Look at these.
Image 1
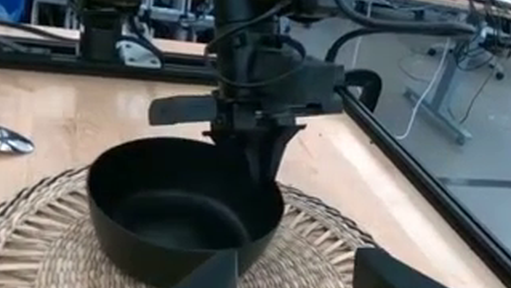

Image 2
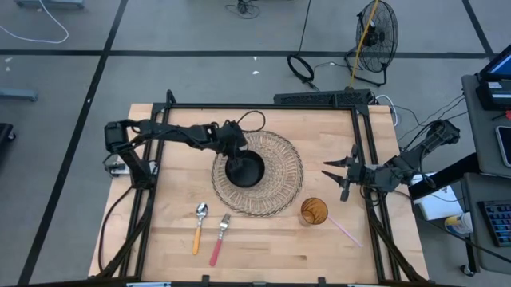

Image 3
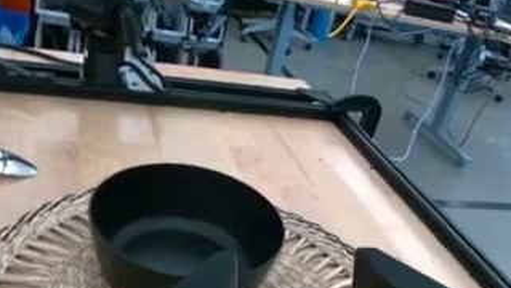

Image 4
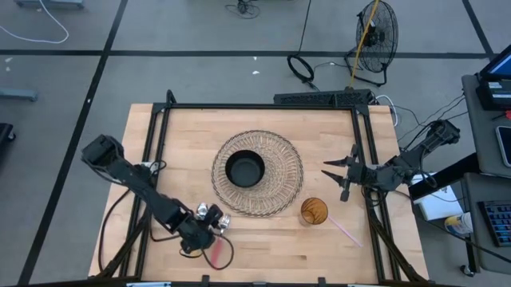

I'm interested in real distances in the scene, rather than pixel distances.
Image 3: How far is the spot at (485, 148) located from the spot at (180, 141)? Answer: about 3.176 metres
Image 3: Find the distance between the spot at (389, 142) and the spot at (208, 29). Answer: about 1.362 metres
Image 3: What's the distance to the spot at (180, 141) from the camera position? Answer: about 0.676 metres
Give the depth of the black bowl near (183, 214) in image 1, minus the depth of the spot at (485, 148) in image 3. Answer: -2.934 metres
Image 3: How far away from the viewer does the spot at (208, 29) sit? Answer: about 2.425 metres
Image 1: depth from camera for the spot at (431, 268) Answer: about 0.499 metres
